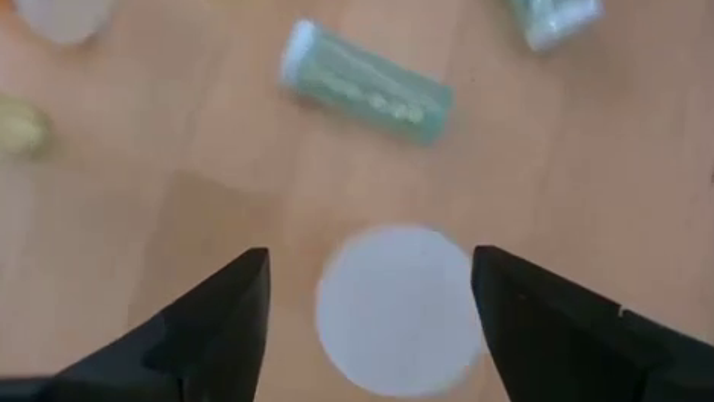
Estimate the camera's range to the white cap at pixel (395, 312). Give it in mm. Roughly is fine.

132

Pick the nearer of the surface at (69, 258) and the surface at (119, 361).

surface at (119, 361)

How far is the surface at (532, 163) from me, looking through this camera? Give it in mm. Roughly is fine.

205

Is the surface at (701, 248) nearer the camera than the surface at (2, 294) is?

nope

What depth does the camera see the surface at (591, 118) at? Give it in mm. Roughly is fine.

208

